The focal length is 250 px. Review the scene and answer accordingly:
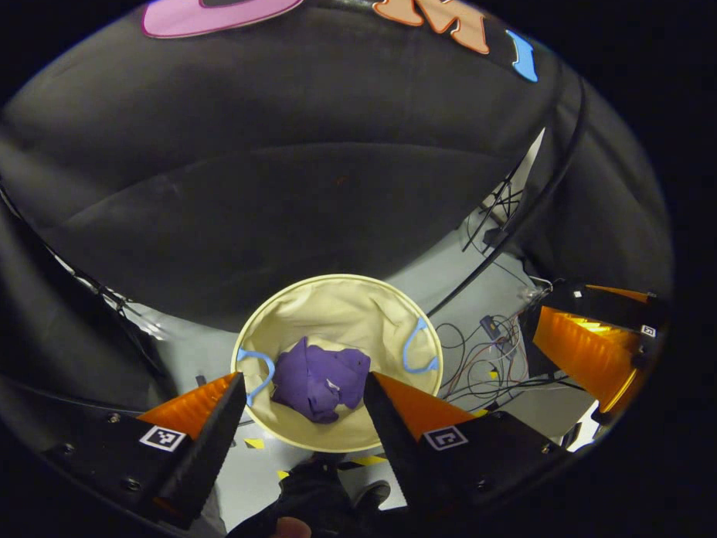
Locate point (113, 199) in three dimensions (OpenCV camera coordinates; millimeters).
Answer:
(-388, -138, 235)

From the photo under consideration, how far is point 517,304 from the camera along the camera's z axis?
1.04m

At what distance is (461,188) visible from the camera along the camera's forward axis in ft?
2.02

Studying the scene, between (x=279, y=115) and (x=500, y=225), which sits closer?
(x=279, y=115)

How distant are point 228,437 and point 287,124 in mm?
429

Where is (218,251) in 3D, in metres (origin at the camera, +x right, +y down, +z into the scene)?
(-0.286, -0.042, 0.447)

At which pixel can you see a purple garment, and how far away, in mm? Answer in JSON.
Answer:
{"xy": [317, 380], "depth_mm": 594}

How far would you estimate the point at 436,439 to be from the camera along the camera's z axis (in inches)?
2.73

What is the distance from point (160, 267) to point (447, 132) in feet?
2.28

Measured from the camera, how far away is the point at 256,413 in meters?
0.28

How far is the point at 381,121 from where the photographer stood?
1.225ft

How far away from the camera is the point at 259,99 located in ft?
0.86

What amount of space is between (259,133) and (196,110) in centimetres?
11.1

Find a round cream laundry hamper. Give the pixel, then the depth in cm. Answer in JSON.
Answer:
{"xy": [344, 298], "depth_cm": 51.9}

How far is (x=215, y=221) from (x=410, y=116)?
0.44 m

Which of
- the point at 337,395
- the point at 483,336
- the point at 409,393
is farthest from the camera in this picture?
the point at 483,336

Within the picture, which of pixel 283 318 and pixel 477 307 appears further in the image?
pixel 477 307

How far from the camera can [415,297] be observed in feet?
3.27

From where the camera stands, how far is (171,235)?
1.158 ft
